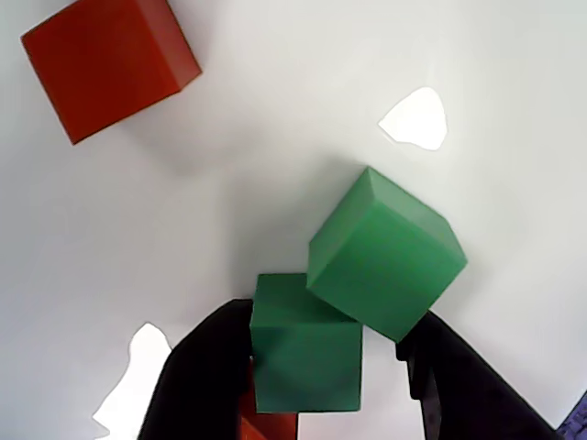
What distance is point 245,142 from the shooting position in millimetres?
95

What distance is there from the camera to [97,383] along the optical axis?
11.2 centimetres

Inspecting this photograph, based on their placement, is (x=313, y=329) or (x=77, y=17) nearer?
(x=77, y=17)

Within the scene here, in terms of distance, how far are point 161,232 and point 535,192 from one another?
0.081 metres

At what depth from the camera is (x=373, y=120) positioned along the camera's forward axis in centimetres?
9.5

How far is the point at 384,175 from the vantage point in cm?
10.0

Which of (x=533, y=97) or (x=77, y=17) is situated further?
(x=533, y=97)

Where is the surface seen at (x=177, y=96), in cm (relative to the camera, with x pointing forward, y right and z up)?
(8.9, -2.9, 2.3)

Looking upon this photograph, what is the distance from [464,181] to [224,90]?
52 mm

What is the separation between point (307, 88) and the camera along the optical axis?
92 mm

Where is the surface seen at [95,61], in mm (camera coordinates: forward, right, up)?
(66, -36, 24)

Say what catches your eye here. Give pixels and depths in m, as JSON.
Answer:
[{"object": "red-orange cube", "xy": [108, 62], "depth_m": 0.067}]

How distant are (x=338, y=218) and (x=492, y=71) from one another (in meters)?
0.043

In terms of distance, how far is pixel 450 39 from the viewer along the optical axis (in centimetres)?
8.9

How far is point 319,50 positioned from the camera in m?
0.089

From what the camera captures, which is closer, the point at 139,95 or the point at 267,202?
the point at 139,95

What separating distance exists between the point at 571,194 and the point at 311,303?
0.063m

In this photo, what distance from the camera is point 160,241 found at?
3.95 inches
